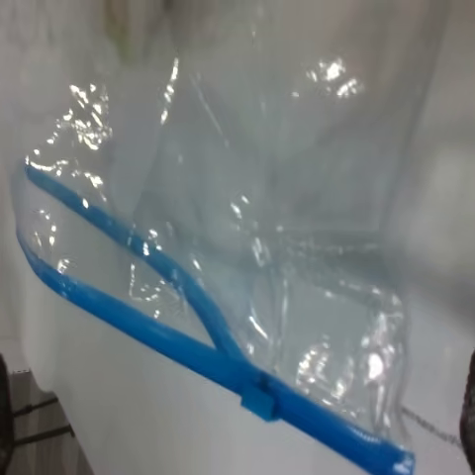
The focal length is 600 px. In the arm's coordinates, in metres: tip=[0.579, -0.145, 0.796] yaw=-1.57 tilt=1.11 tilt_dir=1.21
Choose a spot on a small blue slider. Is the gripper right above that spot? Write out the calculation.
Small blue slider: at (261, 404)
Going straight down, the gripper lands at: (452, 350)
Error right in the image ≈ -0.026 m
Error up in the image ≈ -0.016 m
Image right, in the arm's axes = (cos(yaw), sin(yaw)) = (cos(-1.57), sin(-1.57)) = (0.001, -1.000)
Image up, in the arm's axes = (-sin(yaw), cos(yaw)) = (1.000, 0.001)
Move = error right · image right + error up · image up = -0.026 · (0.001, -1.000) + (-0.016) · (1.000, 0.001) = (-0.016, 0.026) m
Goal = tip + move = (0.579, -0.145) + (-0.016, 0.026) = (0.563, -0.119) m
Distance to move = √((-0.016)² + 0.026²) = 0.031 m
Lined up (within 0.02 m)? 0.031 ≥ 0.02, so no
